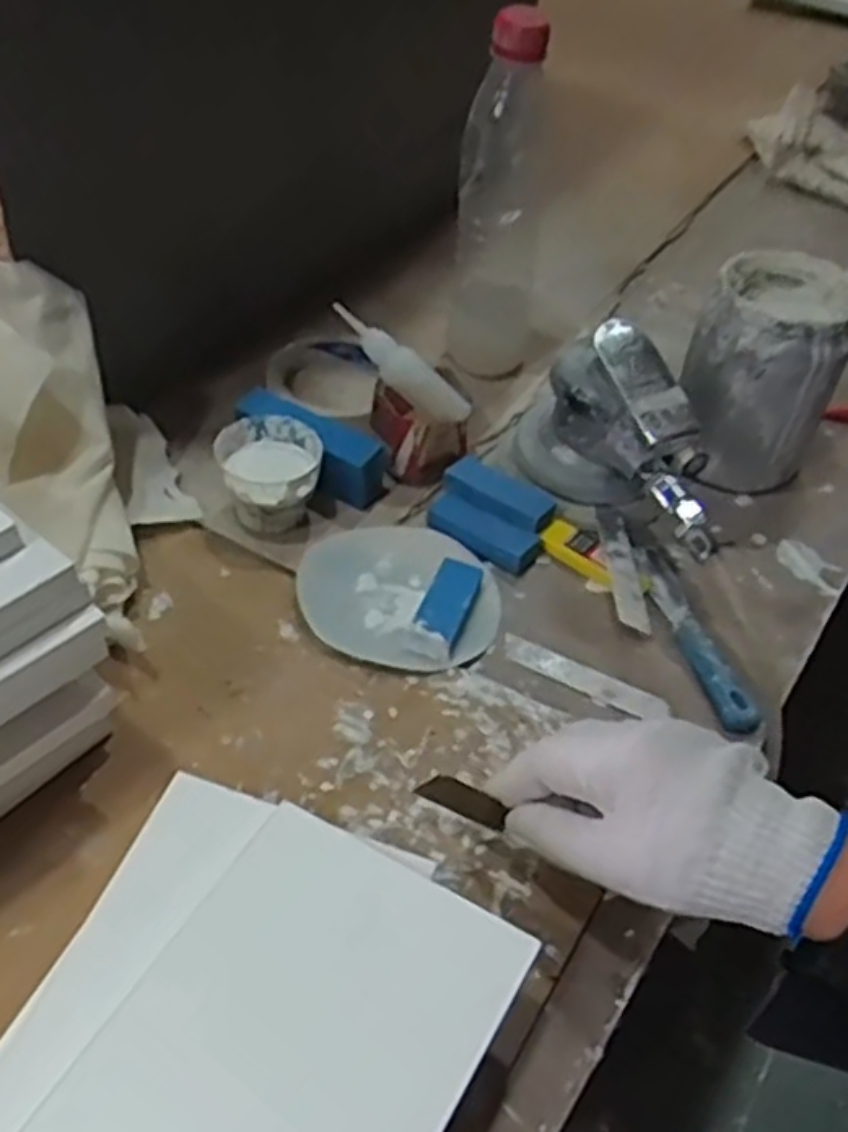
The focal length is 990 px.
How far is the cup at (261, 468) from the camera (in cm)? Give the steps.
Opposite edges: (271, 415), (272, 536)
Actual size: about 7.2 cm
Size in the image = sqrt((272 - 271)^2 + (536 - 415)^2) = 121 px
Distance = focal length * actual size / size in the image = 990 * 7.2 / 121 = 58.9 cm
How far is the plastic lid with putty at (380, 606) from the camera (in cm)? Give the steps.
Opposite edges: (296, 600), (501, 600)
Actual size: about 11.7 cm
Size in the image = 501 - 296 = 205 px
Distance = focal length * actual size / size in the image = 990 * 11.7 / 205 = 56.5 cm
